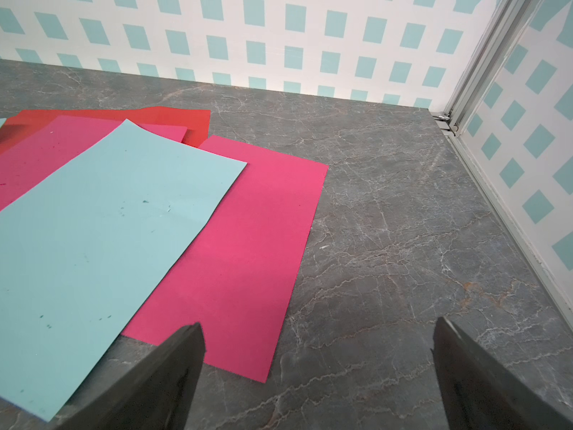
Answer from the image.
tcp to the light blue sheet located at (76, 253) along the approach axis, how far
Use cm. About 8.7 centimeters, forward only.
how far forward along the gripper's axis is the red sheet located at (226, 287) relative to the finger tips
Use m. Around 0.075 meters forward.
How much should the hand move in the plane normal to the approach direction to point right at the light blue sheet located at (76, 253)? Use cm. The gripper should go 18.3 centimeters to the left and 2.4 centimeters down.
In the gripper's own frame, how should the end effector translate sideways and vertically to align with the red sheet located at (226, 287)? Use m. To center the red sheet located at (226, 287) on the tool axis, the gripper moves 0.067 meters to the left and 0.044 meters down.
